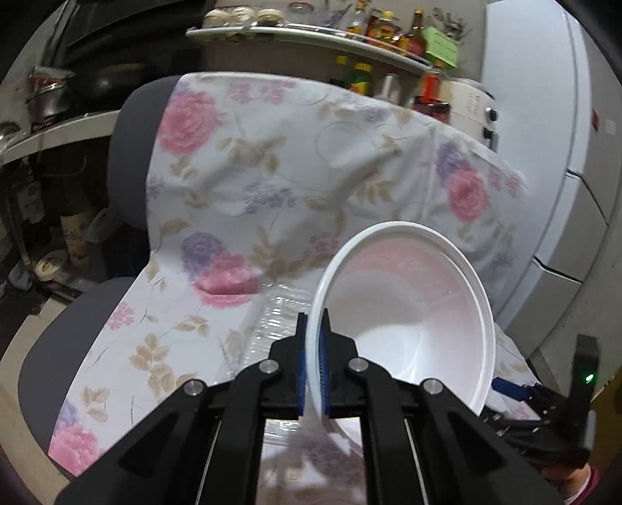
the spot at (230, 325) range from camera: 31.3 cm
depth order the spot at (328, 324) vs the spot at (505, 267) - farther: the spot at (505, 267)
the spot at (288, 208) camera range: 32.8 cm
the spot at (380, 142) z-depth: 31.6 cm
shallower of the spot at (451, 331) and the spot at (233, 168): the spot at (451, 331)
